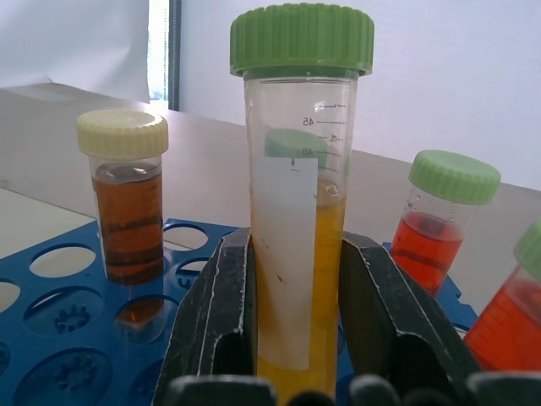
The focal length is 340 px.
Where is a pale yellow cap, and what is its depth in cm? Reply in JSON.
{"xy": [110, 134], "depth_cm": 12.4}
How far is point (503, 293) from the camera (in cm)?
11.0
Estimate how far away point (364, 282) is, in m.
0.072
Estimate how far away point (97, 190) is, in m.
0.135
